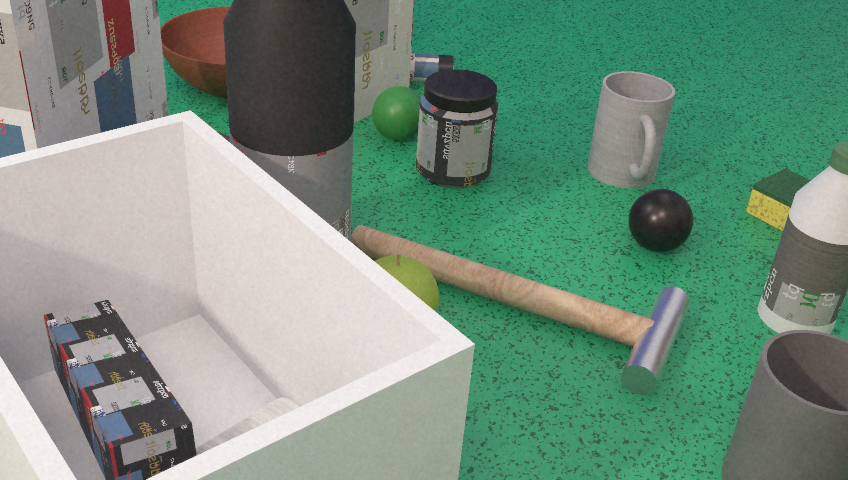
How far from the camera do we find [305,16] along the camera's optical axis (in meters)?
0.59

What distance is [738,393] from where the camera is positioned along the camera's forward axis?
697mm

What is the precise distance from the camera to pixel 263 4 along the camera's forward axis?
59.0 centimetres

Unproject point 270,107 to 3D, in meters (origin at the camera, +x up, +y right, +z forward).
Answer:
(0.087, -0.101, 0.615)

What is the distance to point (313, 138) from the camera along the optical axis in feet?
2.07

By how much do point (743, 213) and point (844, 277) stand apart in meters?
0.20

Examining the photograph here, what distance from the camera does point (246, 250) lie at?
61.7 centimetres

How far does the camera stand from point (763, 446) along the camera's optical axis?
57.5 centimetres

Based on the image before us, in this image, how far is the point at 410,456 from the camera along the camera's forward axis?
47.2 centimetres

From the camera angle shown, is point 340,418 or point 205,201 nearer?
point 340,418

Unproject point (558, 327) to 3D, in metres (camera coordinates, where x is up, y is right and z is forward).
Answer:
(-0.070, 0.107, 0.748)

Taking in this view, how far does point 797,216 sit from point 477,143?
30.0cm

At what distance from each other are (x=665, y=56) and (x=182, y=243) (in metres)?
0.78

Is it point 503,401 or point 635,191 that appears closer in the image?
point 503,401

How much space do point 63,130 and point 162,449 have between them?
1.064 ft

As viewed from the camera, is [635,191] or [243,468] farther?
[635,191]

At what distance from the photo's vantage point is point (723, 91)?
1155 millimetres
